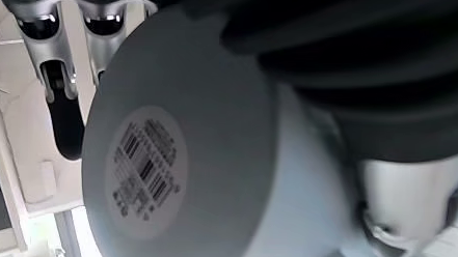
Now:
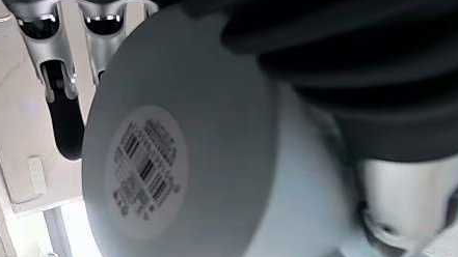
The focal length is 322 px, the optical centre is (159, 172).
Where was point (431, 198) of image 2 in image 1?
on the gripper
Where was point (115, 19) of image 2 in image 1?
on the gripper
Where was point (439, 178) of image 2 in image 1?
on the gripper
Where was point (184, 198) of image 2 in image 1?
moved
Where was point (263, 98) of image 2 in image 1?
on the gripper
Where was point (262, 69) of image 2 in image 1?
on the gripper
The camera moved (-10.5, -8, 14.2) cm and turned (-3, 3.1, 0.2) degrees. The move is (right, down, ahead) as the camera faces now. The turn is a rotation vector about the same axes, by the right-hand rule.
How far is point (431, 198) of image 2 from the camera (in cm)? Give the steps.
Match in image 1: it moves with the camera, so can't triangulate
Depth by eye ≈ 6.6 cm
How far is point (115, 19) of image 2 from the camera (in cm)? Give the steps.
Match in image 1: it moves with the camera, so can't triangulate
Depth by eye ≈ 11.4 cm
